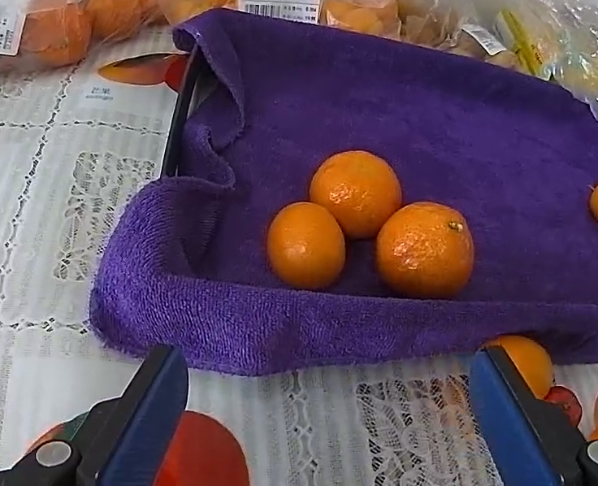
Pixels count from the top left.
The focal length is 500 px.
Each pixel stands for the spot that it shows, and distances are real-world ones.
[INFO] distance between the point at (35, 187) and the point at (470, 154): 251 millimeters
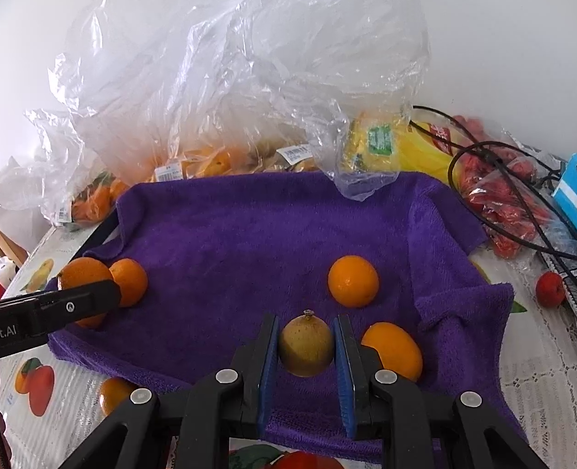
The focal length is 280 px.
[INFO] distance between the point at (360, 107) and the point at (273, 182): 107 millimeters
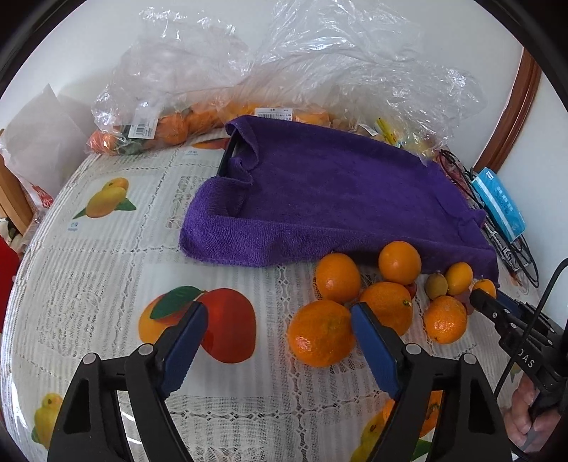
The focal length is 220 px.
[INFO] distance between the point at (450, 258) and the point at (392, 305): 118 millimeters
